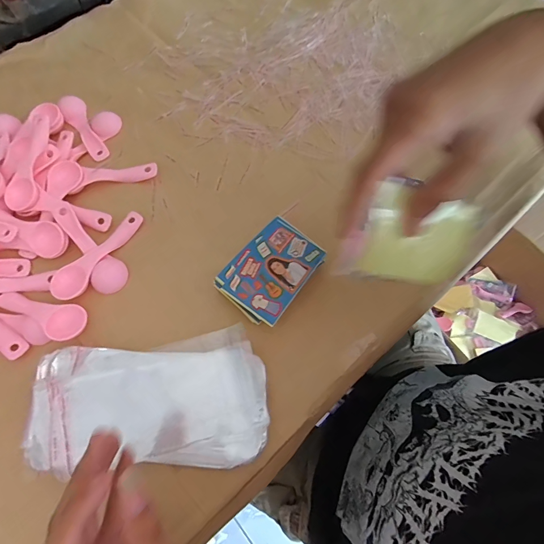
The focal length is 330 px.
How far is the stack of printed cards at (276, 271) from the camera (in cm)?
32.9
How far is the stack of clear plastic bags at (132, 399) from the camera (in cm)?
29.0
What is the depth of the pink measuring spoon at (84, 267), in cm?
34.4
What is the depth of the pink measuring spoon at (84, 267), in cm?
34.4
